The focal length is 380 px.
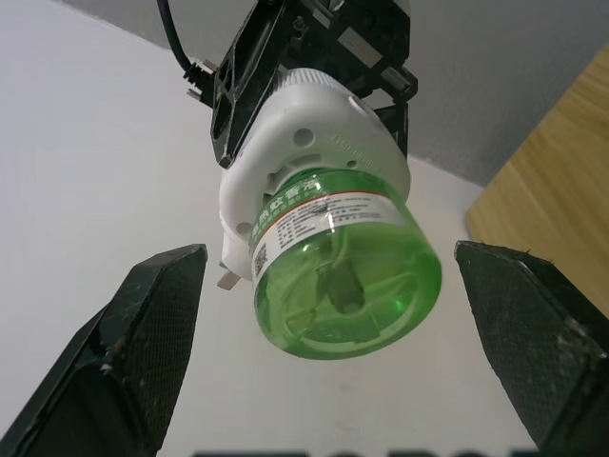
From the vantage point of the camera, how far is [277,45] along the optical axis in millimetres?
136

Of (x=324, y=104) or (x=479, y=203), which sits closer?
(x=324, y=104)

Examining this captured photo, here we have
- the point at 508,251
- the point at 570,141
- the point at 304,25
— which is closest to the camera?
the point at 508,251

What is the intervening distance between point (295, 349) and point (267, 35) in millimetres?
109

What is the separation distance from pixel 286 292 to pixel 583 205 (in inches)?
15.53

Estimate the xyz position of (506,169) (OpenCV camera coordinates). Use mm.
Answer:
(279, -78, 507)

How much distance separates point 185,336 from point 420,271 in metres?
0.060

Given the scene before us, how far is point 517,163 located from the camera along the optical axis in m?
0.486

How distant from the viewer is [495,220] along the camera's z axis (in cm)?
50.0

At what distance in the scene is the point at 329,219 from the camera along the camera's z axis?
8.9 centimetres

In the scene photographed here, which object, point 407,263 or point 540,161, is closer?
point 407,263

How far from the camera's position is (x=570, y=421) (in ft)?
0.205

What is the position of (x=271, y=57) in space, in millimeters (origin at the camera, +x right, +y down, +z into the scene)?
(-11, -61, 134)

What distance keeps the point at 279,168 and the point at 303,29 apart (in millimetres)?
64

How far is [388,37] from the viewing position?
0.153 meters

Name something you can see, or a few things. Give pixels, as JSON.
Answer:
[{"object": "translucent green liquid bottle", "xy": [345, 271]}]

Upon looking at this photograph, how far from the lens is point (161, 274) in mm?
73

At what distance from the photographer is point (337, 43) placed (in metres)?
0.151
